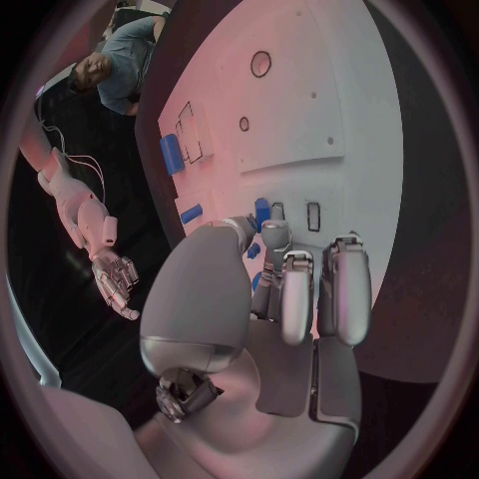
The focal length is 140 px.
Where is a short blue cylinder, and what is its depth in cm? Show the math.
Pixel: (172, 154)
Edges: (166, 135), (177, 172)
Size in pixels = sqrt((177 - 166)^2 + (172 - 135)^2) = 39 px
True size: about 6.0 cm
Depth = focal length * true size / size in pixels = 140 * 6.0 / 39 = 21.5 cm
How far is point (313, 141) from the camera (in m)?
0.088
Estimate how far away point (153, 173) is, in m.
0.378
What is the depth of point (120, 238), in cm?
59.8
